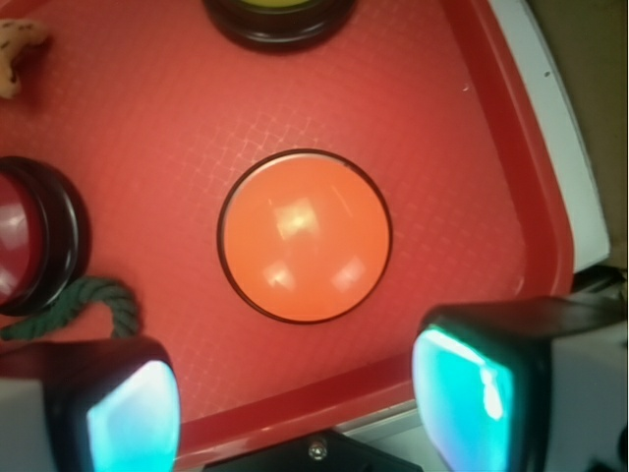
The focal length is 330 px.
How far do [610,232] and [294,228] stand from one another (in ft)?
0.65

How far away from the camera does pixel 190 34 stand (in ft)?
0.54

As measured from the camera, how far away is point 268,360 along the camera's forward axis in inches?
6.86

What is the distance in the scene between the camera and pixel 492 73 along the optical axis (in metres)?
0.16

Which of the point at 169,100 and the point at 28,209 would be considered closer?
the point at 28,209

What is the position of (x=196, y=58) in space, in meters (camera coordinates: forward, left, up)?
(0.166, 0.054, 0.096)

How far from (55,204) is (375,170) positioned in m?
0.16

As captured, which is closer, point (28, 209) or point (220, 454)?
point (28, 209)

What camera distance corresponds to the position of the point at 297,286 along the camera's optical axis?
139 millimetres

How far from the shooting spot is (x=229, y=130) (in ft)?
0.55

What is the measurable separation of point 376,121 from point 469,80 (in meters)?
0.06

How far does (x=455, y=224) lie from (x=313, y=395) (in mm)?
118

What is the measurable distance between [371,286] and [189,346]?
10.4 centimetres

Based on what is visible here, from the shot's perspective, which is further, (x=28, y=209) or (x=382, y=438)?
(x=382, y=438)

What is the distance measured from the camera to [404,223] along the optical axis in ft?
0.56

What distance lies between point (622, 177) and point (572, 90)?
58 mm

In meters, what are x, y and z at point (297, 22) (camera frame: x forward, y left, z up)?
(0.152, 0.001, 0.106)

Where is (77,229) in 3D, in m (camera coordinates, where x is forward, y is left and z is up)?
(0.160, 0.113, 0.006)

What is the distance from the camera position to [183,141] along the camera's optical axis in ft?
0.55

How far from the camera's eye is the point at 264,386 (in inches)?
6.89

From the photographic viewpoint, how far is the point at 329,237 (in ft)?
0.45
